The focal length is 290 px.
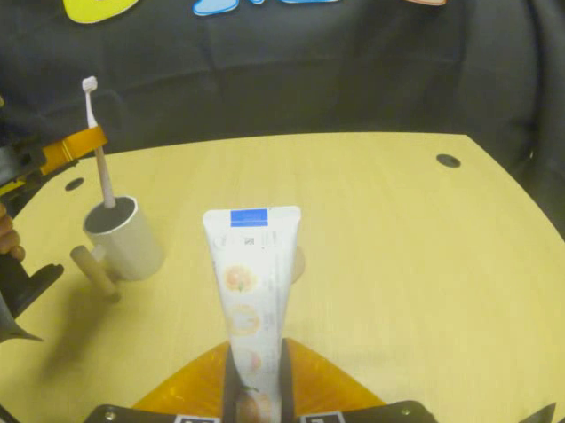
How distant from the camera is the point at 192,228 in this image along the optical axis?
0.413m

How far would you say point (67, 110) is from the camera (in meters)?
0.649

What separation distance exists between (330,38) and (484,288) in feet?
2.068

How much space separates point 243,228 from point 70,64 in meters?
0.901

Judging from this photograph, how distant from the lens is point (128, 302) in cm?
29.9

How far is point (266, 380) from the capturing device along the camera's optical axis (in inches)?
4.58

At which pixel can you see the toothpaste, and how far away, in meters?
[252,281], 0.103 meters

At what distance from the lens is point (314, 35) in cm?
53.8

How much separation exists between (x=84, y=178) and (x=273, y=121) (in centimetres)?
51.0

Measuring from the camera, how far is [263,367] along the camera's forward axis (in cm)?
11.6

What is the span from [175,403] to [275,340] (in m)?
0.054

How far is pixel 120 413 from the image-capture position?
0.183ft

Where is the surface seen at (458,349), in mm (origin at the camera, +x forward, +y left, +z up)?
(227, -195, -164)

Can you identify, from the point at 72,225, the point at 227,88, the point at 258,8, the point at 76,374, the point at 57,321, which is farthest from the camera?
the point at 227,88

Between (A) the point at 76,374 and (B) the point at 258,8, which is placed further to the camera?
(B) the point at 258,8

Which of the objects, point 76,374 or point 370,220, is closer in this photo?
point 76,374

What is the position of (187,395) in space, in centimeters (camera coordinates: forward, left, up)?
(8.1, 3.4, -7.8)

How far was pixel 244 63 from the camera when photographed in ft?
1.959
